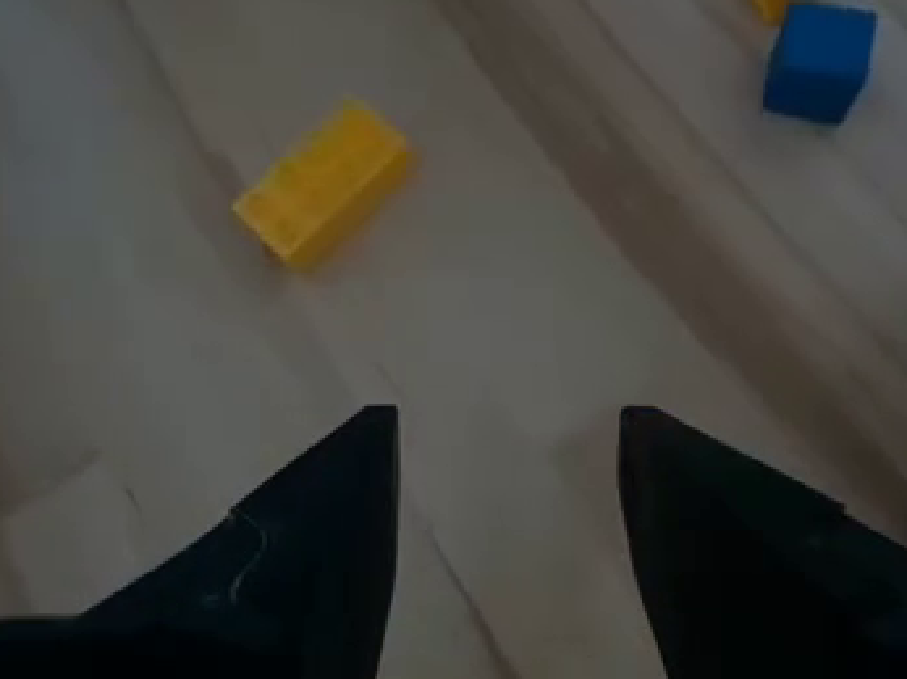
Toward which side of the frame must the small yellow block near (326,187) be moved to get to the blue block near (821,56)? Say left or right.
right
Given a maximum jaw aperture of 1cm, is the blue block near (821,56) narrow enough to be grasped between the jaws? Write 1 for yes and 0 for no.
0
For reaching the blue block near (821,56), does the small yellow block near (326,187) go up or down in the picture?
up
Is the gripper opening of 2cm too narrow to fit around the small yellow block near (326,187)? Write 1 for yes and 0 for no.
1
